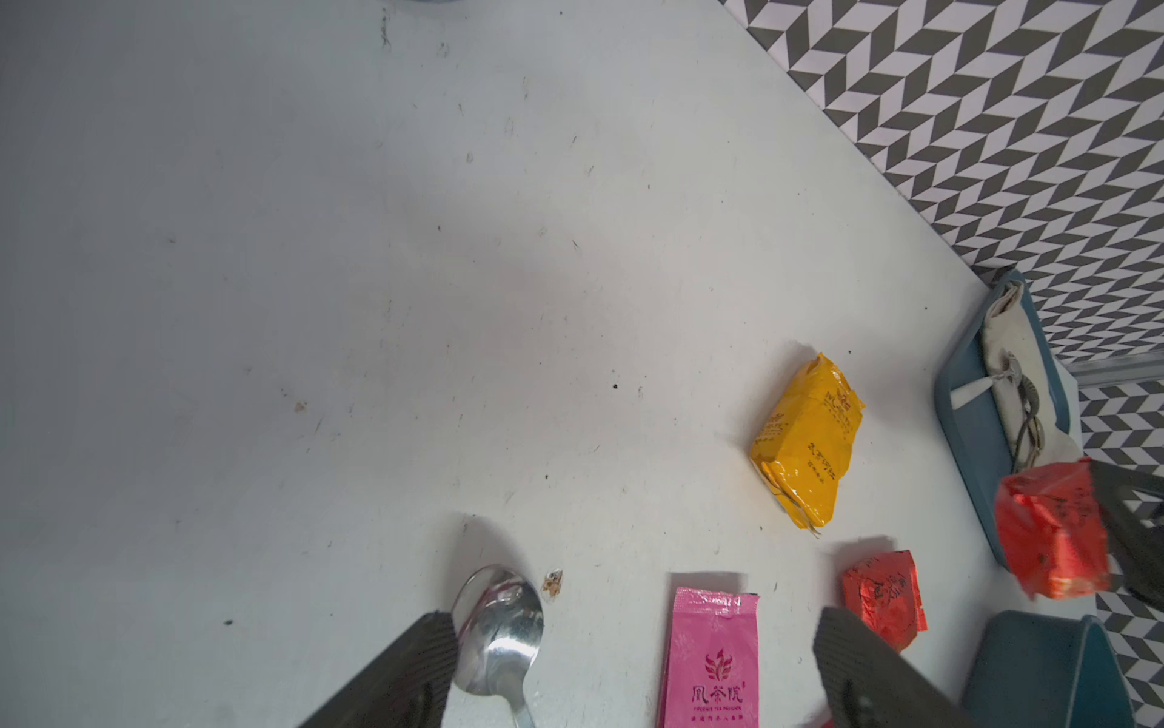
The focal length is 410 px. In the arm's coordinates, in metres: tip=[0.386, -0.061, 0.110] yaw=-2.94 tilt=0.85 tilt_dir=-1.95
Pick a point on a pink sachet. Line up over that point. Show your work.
Pink sachet: at (713, 653)
Where the gripper would land: (482, 543)
Gap right in the picture ≈ 0.123 m
Gap up in the picture ≈ -0.061 m
Picture right, in the arm's axes = (cos(yaw), sin(yaw)) = (cos(-2.94), sin(-2.94)) = (-0.980, -0.200)
Picture up, in the arm's axes = (-sin(yaw), cos(yaw)) = (0.200, -0.980)
Move = gap right × picture right + gap up × picture up = 0.123 × (-0.980, -0.200) + (-0.061) × (0.200, -0.980) = (-0.133, 0.035) m
New position = tip + move = (0.386, -0.061) + (-0.133, 0.035) = (0.253, -0.026) m
Length of the move = √((-0.133)² + 0.035²) = 0.138 m
Lined up before the move (within 0.02 m)? 0.138 ≥ 0.02, so no
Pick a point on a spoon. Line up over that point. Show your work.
Spoon: at (499, 623)
Where the gripper would land: (482, 543)
Gap right in the picture ≈ 0.006 m
Gap up in the picture ≈ -0.028 m
Picture right, in the arm's axes = (cos(yaw), sin(yaw)) = (cos(-2.94), sin(-2.94)) = (-0.980, -0.200)
Picture up, in the arm's axes = (-sin(yaw), cos(yaw)) = (0.200, -0.980)
Move = gap right × picture right + gap up × picture up = 0.006 × (-0.980, -0.200) + (-0.028) × (0.200, -0.980) = (-0.011, 0.026) m
New position = tip + move = (0.386, -0.061) + (-0.011, 0.026) = (0.375, -0.035) m
Length of the move = √((-0.011)² + 0.026²) = 0.028 m
Lined up before the move (within 0.02 m)? 0.028 ≥ 0.02, so no
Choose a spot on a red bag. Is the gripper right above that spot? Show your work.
Red bag: at (883, 597)
Where the gripper would land: (482, 543)
Gap right in the picture ≈ 0.274 m
Gap up in the picture ≈ -0.054 m
Picture right, in the arm's axes = (cos(yaw), sin(yaw)) = (cos(-2.94), sin(-2.94)) = (-0.980, -0.200)
Picture up, in the arm's axes = (-sin(yaw), cos(yaw)) = (0.200, -0.980)
Move = gap right × picture right + gap up × picture up = 0.274 × (-0.980, -0.200) + (-0.054) × (0.200, -0.980) = (-0.279, -0.002) m
New position = tip + move = (0.386, -0.061) + (-0.279, -0.002) = (0.107, -0.063) m
Length of the move = √((-0.279)² + (-0.002)²) = 0.279 m
Lined up (within 0.02 m)? 0.279 ≥ 0.02, so no
